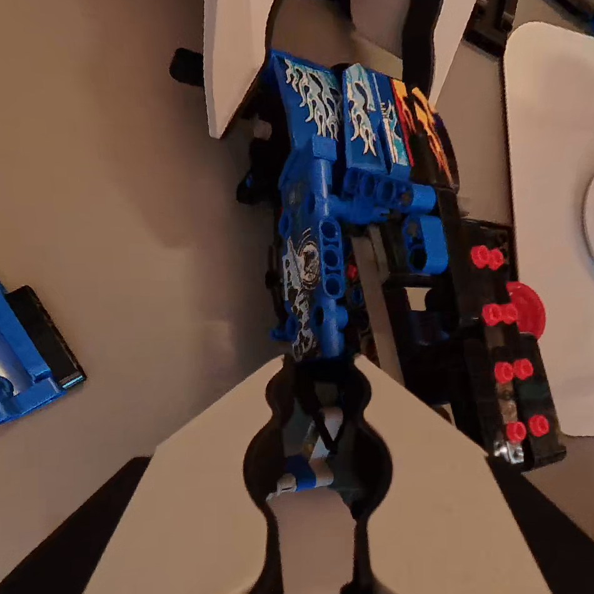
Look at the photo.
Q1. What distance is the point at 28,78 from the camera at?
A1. Estimated at 0.224 m.

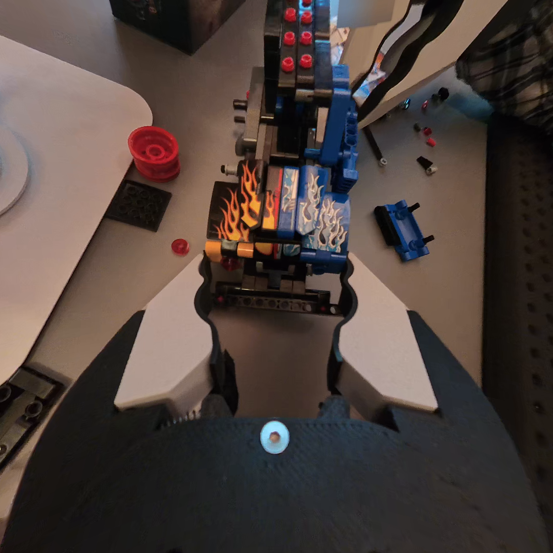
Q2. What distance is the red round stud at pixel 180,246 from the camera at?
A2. Estimated at 0.159 m.

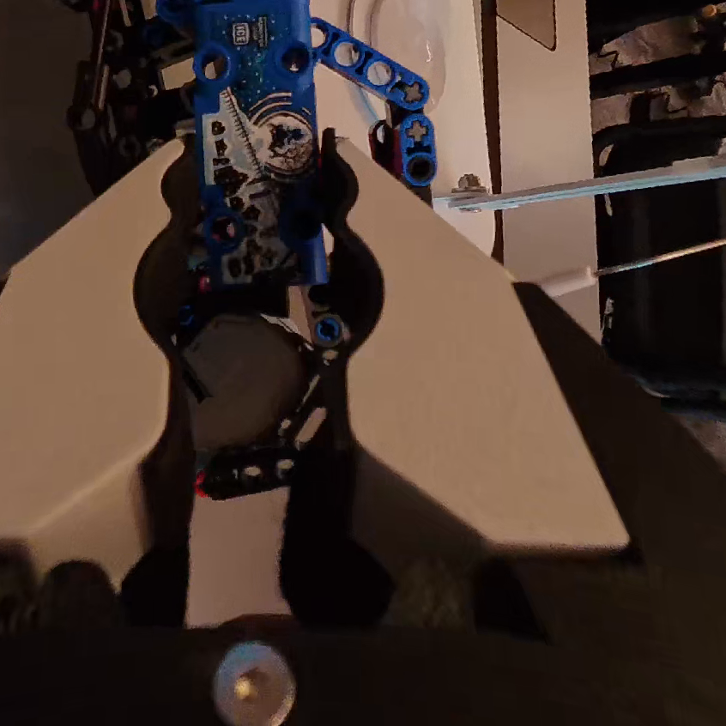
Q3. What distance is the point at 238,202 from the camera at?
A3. Estimated at 0.131 m.

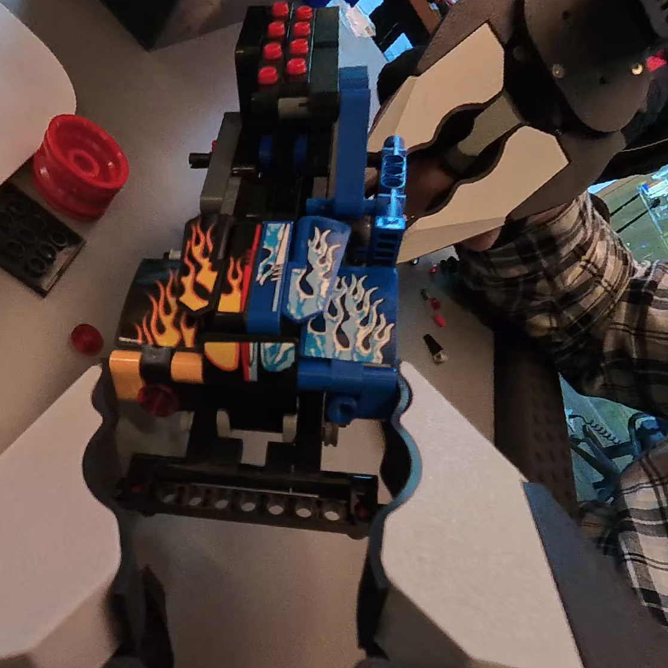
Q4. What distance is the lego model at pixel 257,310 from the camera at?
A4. Estimated at 0.118 m.

